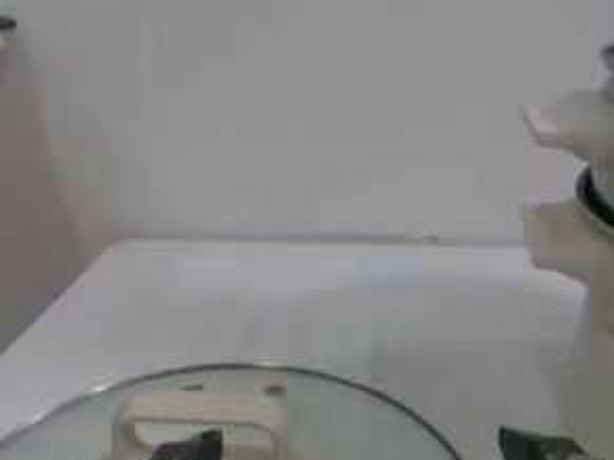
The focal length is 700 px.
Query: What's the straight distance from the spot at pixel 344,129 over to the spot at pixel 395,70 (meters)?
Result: ~0.073 m
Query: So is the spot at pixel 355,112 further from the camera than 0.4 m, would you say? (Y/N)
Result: Y
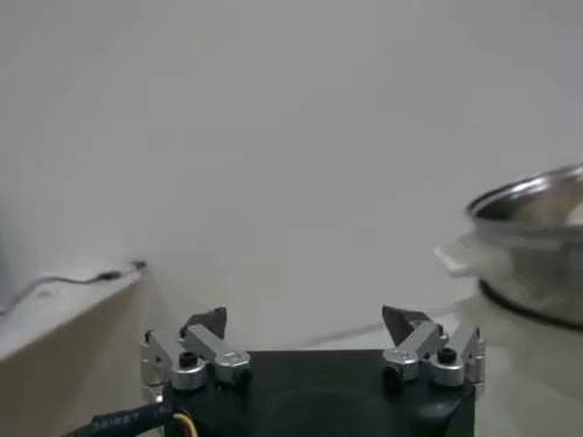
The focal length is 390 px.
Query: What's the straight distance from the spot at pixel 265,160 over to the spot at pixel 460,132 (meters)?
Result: ~0.318 m
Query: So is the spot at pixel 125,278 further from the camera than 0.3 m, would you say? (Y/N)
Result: Y
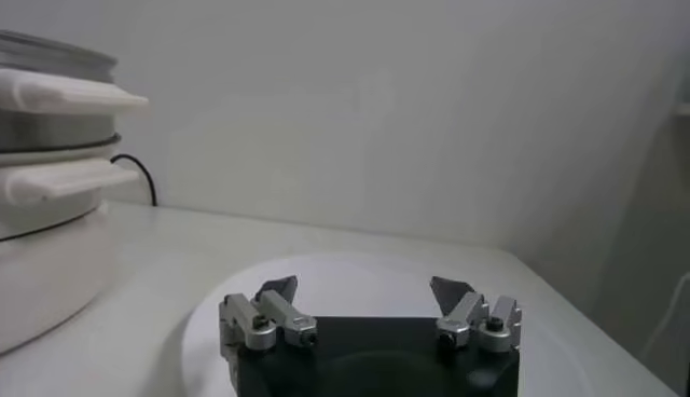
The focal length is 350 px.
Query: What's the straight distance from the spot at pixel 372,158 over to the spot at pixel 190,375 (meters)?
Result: ~0.434 m
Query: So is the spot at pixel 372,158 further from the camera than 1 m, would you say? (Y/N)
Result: N
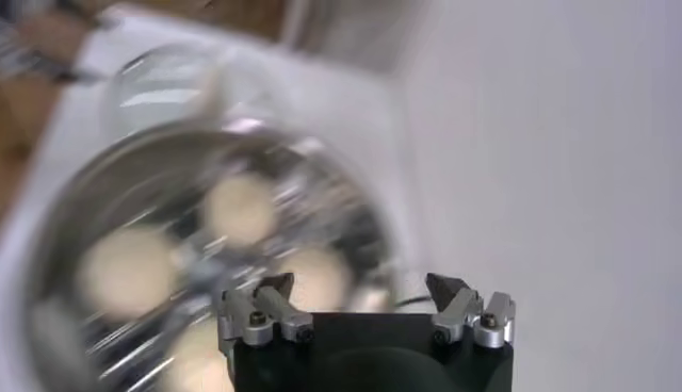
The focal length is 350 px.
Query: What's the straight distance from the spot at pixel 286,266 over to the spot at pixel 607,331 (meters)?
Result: ~0.318 m
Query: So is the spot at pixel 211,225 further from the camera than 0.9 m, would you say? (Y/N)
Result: N
